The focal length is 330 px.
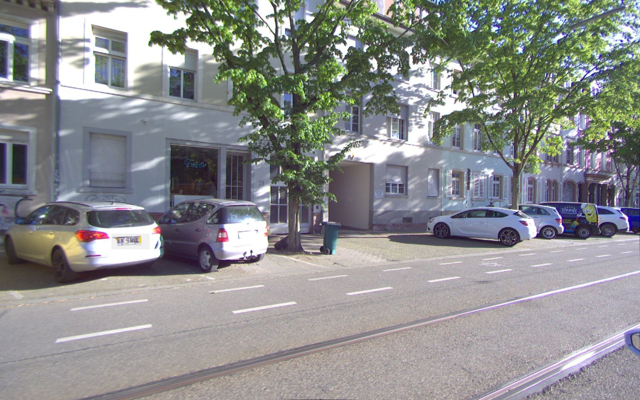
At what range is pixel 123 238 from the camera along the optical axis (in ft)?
21.0

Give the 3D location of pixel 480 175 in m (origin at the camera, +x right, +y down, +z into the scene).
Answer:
(10.62, -1.74, 22.03)

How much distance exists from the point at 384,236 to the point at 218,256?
760cm

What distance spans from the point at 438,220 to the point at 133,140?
1286cm

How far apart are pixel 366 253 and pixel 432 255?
2.08 m

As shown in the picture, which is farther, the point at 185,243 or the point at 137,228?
the point at 185,243

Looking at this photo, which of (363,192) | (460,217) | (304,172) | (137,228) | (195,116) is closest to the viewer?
(137,228)

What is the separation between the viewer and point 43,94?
10.4 meters

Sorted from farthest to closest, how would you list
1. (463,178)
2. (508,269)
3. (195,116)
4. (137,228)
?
(463,178) → (195,116) → (508,269) → (137,228)

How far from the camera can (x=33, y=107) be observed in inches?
404

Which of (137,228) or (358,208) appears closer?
(137,228)

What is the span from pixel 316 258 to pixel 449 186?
46.6 feet

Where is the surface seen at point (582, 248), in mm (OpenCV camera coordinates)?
(9424, 1598, 11882)

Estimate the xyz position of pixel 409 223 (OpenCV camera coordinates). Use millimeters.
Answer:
(4941, 1177, 18666)

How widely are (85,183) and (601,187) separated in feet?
134

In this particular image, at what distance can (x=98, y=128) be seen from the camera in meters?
11.2

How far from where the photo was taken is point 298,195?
31.2 ft

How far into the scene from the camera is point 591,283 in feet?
20.8

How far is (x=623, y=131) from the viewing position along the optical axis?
2223 centimetres

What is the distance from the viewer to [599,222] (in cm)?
1876

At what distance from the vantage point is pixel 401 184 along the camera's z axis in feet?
61.2

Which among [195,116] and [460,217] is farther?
[460,217]

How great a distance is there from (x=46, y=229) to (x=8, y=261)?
77.4 inches
